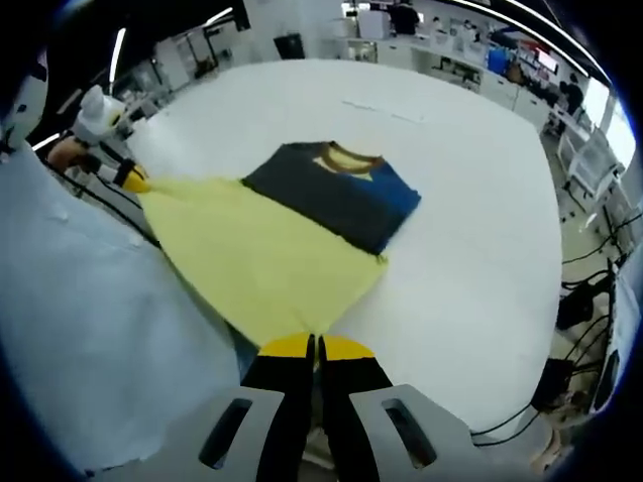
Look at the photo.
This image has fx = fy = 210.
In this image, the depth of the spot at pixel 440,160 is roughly 40 cm.
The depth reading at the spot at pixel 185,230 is 22 cm.
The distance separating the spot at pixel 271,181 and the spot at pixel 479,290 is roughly 43 cm.
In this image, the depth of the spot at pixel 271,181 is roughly 41 cm.
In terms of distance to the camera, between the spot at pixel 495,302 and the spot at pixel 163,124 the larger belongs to the spot at pixel 163,124.
